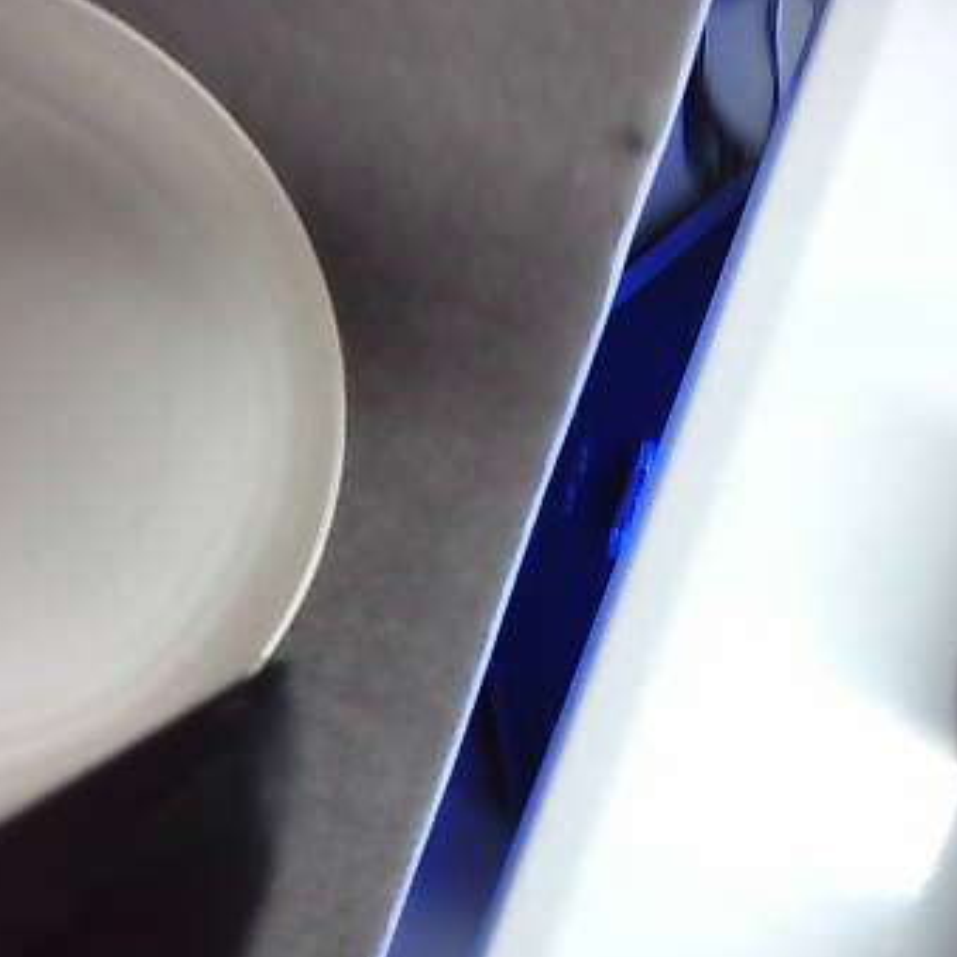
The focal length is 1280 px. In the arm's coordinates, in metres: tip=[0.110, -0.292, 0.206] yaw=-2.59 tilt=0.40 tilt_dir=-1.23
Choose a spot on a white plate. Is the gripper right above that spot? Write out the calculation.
White plate: at (29, 410)
Going straight down, the gripper lands at: (568, 586)
Offset right in the picture ≈ -0.124 m
Offset up in the picture ≈ 0.042 m
Picture right, in the arm's axes = (cos(yaw), sin(yaw)) = (cos(-2.59), sin(-2.59)) = (-0.852, -0.524)
Picture up, in the arm's axes = (-sin(yaw), cos(yaw)) = (0.524, -0.852)
Move = offset right * picture right + offset up * picture up = -0.124 * (-0.852, -0.524) + 0.042 * (0.524, -0.852) = (0.128, 0.029) m
Goal = tip + move = (0.110, -0.292) + (0.128, 0.029) = (0.238, -0.263) m
Distance to move = sqrt(0.128^2 + 0.029^2) = 0.131 m
Lined up (within 0.02 m)? 0.131 >= 0.02, so no
